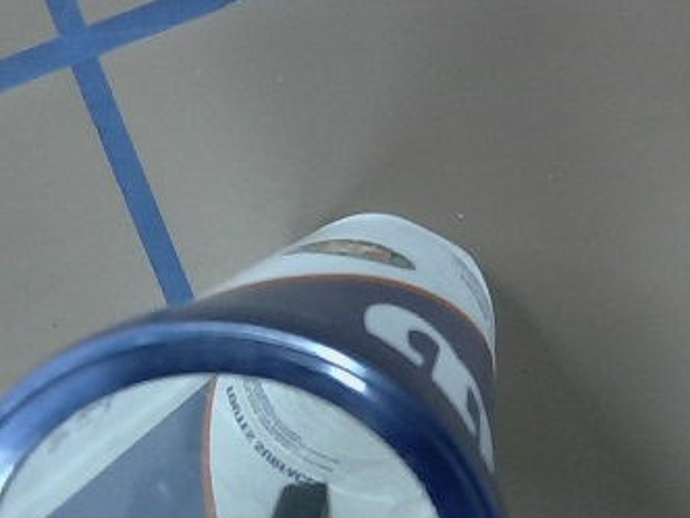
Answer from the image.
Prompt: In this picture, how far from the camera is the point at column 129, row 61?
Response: 335 mm.

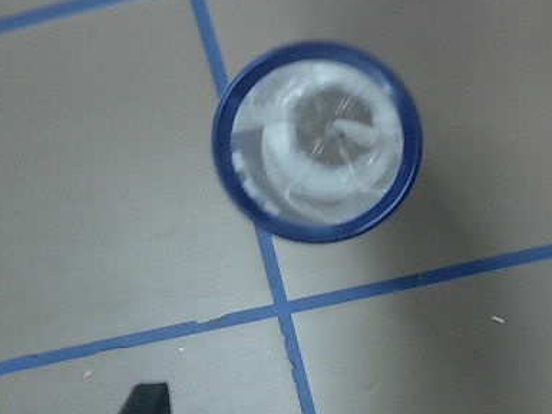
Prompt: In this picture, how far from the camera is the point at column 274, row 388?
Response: 487 mm.

